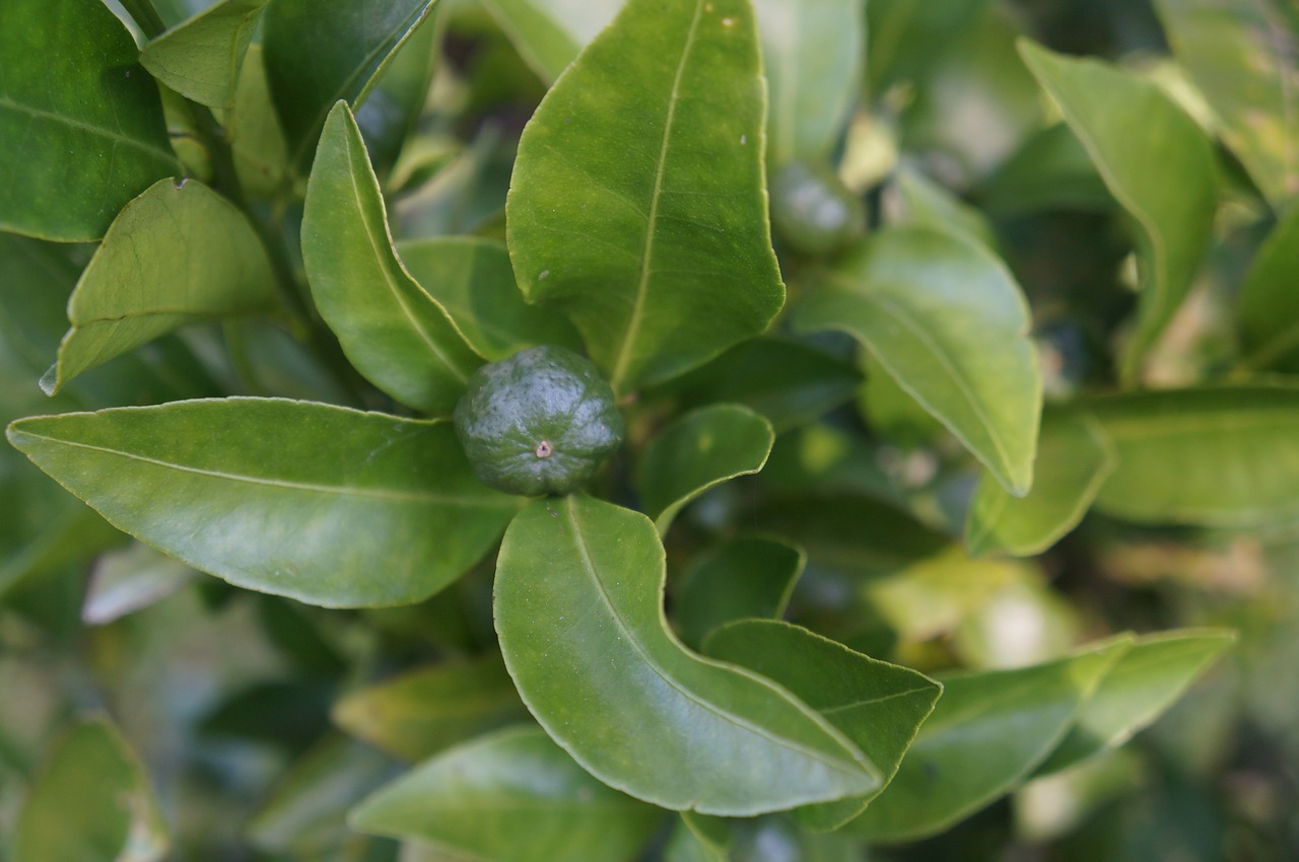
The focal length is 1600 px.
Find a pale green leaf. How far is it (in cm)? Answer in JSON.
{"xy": [648, 675], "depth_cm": 20.4}
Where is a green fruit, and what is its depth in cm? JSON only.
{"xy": [538, 422], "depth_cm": 21.5}
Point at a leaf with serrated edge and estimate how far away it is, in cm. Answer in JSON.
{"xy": [281, 492], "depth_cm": 21.7}
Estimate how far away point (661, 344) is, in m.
0.238
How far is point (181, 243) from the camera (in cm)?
21.7
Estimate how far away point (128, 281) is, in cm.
20.6
